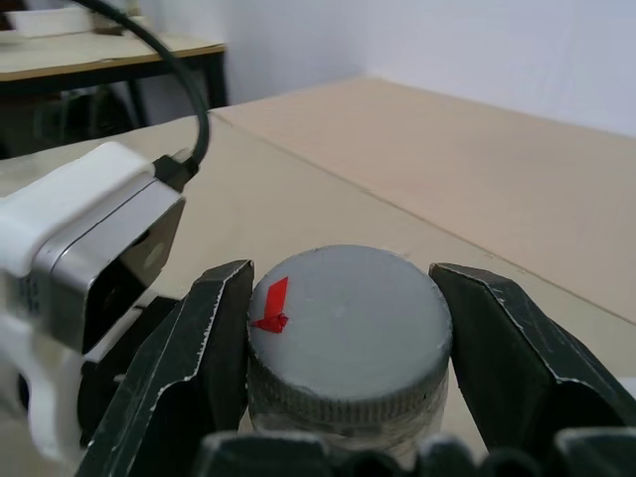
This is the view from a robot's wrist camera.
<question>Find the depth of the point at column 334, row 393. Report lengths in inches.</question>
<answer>The camera sees the point at column 334, row 393 at a depth of 2.8 inches.</answer>
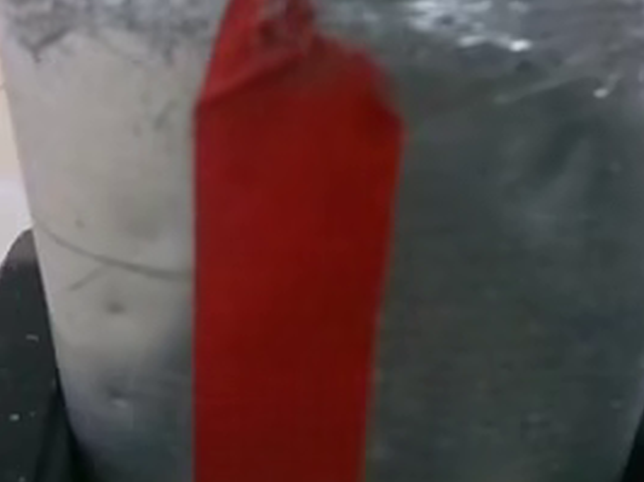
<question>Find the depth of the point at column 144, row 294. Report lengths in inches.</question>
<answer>The camera sees the point at column 144, row 294 at a depth of 2.3 inches.</answer>
